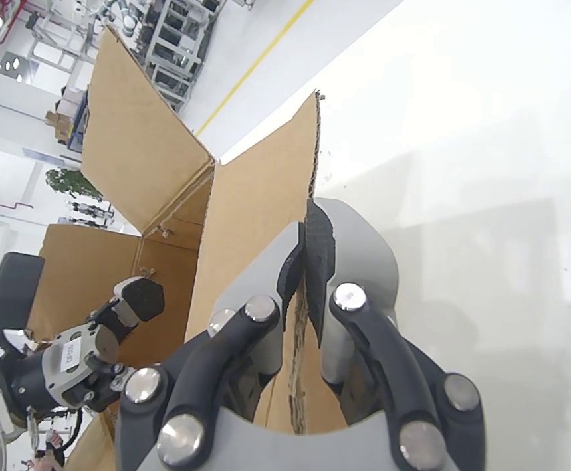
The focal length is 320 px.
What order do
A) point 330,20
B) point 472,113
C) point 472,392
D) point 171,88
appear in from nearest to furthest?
point 472,392
point 472,113
point 330,20
point 171,88

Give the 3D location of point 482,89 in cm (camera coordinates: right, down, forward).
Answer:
(15.4, -11.5, 23.2)

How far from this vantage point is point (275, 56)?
7.695 feet

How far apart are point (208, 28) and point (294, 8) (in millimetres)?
3003

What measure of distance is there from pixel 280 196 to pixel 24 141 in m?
6.273

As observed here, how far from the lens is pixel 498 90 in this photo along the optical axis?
0.219 m

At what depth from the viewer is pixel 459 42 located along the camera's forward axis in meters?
0.258

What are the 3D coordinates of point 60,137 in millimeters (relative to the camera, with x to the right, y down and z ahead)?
(-3577, -1544, 5134)

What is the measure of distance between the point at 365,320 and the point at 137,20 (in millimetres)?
5705

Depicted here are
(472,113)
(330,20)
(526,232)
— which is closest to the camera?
(526,232)

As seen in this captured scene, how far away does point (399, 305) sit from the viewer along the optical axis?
0.260 m

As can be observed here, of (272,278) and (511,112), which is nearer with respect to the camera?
(272,278)

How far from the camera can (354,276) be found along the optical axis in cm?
9.8

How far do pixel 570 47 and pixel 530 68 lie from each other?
26 mm

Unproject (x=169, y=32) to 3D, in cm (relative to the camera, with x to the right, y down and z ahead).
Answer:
(-165.0, -285.1, 441.4)

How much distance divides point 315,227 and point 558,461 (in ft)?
0.599

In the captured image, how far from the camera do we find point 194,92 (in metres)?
4.582

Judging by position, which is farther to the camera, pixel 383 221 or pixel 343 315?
pixel 383 221

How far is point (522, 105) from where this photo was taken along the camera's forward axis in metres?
0.202

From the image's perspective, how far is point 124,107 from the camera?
0.285m

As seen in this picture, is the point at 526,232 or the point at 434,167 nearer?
the point at 526,232

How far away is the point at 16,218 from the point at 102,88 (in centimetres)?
730.1

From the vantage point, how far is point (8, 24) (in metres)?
5.209
